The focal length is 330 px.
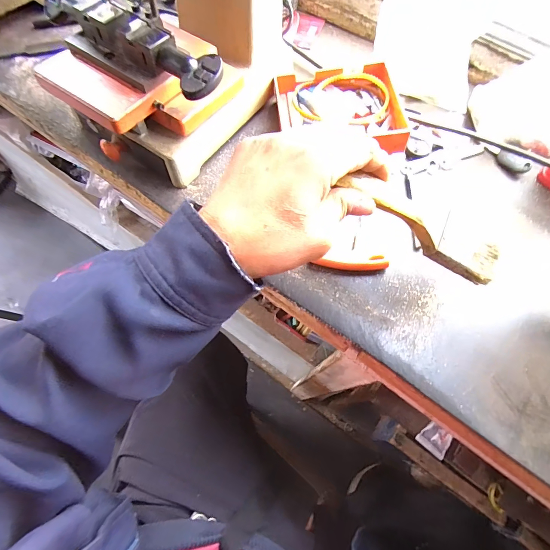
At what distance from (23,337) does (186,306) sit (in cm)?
11.6

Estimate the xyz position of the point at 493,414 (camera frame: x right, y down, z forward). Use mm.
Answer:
(183, 117, 276)

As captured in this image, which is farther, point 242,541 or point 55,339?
point 242,541

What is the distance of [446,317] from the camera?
1.000ft

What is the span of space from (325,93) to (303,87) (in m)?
0.027

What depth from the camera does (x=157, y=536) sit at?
37.9 cm

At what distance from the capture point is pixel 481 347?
0.295 meters

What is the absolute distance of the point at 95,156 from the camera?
14.70 inches

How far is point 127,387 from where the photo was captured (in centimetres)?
20.4

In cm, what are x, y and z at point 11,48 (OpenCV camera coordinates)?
(-35.8, -30.8, 44.8)

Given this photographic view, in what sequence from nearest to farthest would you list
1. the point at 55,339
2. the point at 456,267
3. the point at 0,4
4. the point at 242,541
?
the point at 55,339 → the point at 456,267 → the point at 242,541 → the point at 0,4

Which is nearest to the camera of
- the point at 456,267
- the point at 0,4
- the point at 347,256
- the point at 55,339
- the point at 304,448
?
the point at 55,339

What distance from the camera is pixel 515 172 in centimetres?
37.7

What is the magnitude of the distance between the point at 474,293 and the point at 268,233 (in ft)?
0.779

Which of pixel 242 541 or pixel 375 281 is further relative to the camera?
pixel 242 541

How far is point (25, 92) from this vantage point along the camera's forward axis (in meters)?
0.406

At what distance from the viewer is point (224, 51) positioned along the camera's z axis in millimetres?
381

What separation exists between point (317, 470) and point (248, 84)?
971 millimetres

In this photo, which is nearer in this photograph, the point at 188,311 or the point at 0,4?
the point at 188,311

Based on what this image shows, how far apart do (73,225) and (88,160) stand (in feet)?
3.248

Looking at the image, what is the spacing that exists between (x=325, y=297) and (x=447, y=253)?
0.107 metres

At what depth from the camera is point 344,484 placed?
3.028ft

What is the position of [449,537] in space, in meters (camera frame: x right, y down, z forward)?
(0.257, 0.385, 0.485)
